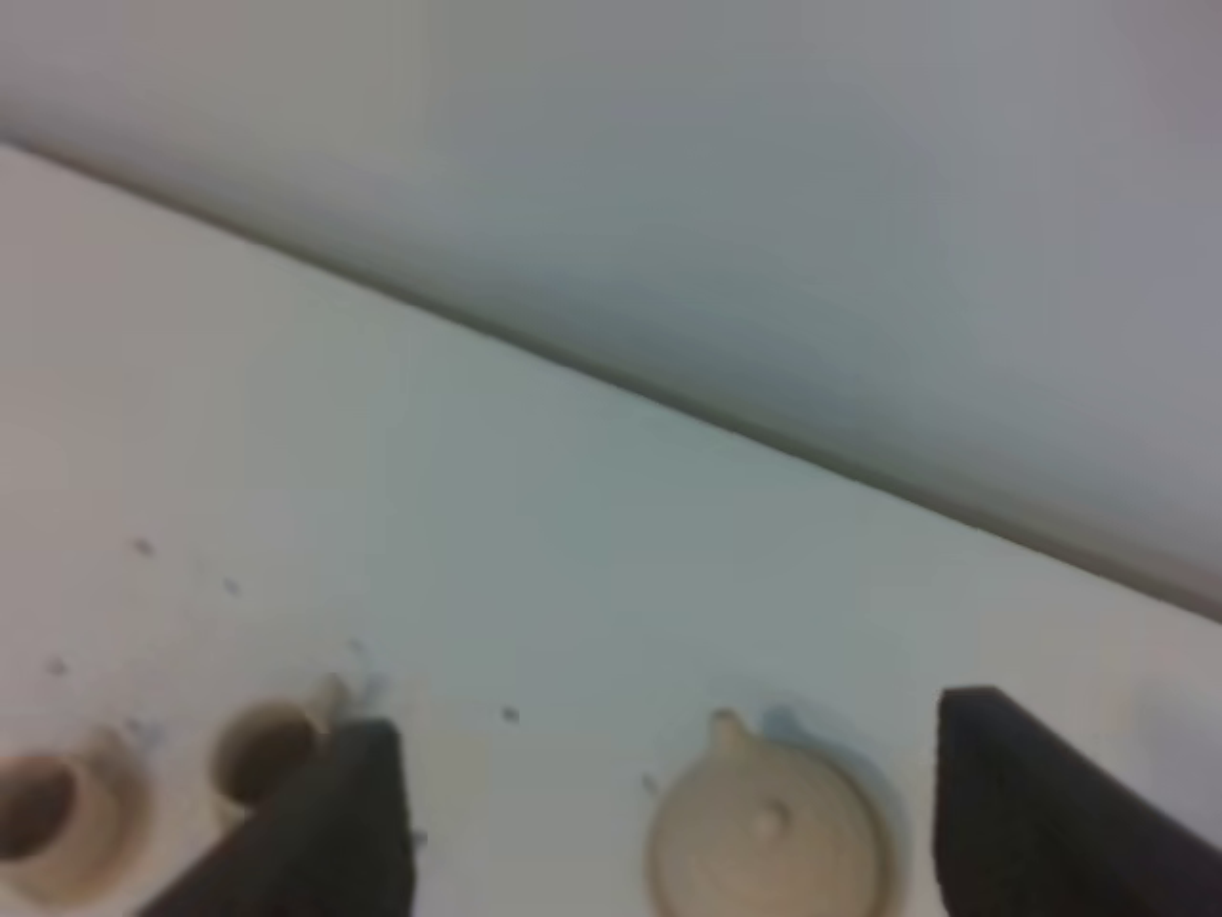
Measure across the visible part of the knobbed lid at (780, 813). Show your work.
Physical size ≈ 9.1 cm
Endpoints: (657, 813), (871, 813)
Size in pixels = 871 - 657 = 214 px
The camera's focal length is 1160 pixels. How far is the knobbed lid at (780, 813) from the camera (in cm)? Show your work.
Depth = focal length × physical size / size in pixels = 1160 × 9.1 / 214 = 49.3 cm
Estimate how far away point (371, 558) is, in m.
0.606
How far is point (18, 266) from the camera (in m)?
0.728
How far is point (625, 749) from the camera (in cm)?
53.6
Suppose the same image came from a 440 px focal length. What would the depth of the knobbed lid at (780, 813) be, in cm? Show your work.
Depth = focal length × physical size / size in pixels = 440 × 9.1 / 214 = 18.7 cm
